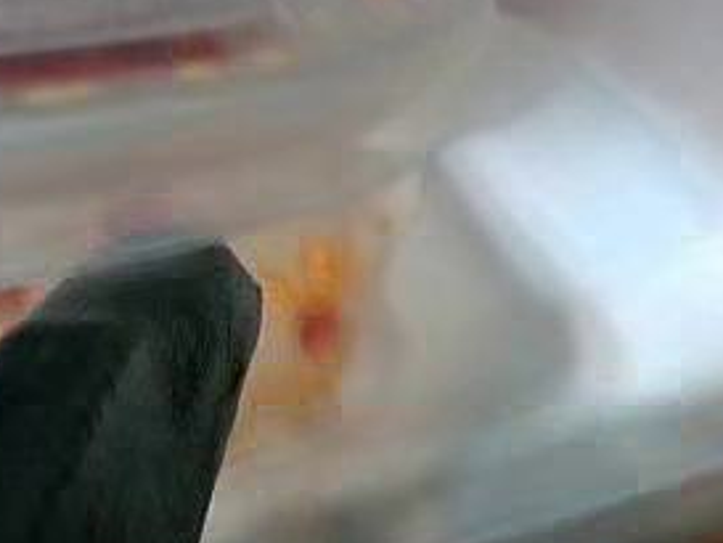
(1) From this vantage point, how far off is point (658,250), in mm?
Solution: 208 mm
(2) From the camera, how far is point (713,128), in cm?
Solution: 22.1 cm
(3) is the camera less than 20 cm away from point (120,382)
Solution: yes
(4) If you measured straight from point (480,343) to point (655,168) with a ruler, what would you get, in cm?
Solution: 7.2 cm
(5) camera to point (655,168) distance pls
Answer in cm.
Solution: 22.8 cm
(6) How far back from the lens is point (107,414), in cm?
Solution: 7.3 cm
